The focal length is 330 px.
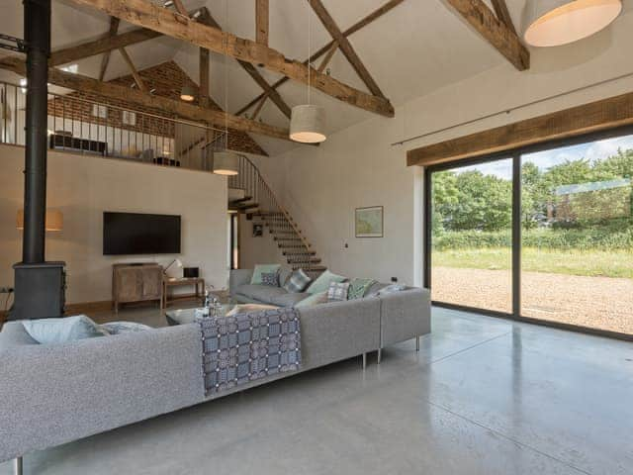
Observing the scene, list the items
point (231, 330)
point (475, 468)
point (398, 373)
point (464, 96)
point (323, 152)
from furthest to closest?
point (323, 152) → point (464, 96) → point (398, 373) → point (231, 330) → point (475, 468)

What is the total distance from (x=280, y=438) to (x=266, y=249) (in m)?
7.89

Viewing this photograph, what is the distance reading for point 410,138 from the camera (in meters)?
6.33

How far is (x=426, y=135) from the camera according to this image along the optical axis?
6062 millimetres

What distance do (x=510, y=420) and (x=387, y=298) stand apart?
1.39 meters

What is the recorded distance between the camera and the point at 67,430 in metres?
1.79

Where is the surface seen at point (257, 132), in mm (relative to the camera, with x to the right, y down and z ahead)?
(-1336, -2392, 7578)

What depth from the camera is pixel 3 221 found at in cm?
526

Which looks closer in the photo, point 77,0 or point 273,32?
point 77,0

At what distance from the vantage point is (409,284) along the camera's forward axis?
6332mm

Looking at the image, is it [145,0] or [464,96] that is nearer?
[145,0]

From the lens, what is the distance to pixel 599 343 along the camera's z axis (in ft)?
13.3

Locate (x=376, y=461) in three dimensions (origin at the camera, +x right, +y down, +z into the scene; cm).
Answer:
(34, 127, 190)

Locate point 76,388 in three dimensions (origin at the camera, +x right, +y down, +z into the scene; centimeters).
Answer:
(-129, 81, 180)

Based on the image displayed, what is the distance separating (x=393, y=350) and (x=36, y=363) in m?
3.18

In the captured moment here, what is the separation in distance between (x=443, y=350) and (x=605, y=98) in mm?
3674

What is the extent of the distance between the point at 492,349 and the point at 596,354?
3.57 feet

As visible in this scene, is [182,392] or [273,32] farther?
[273,32]

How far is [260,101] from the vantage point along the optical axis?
8602 millimetres

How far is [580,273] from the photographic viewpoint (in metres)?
4.52

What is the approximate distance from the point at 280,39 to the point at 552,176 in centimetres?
538

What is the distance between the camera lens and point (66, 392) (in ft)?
5.81

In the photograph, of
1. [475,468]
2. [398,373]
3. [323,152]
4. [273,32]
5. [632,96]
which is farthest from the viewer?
[323,152]
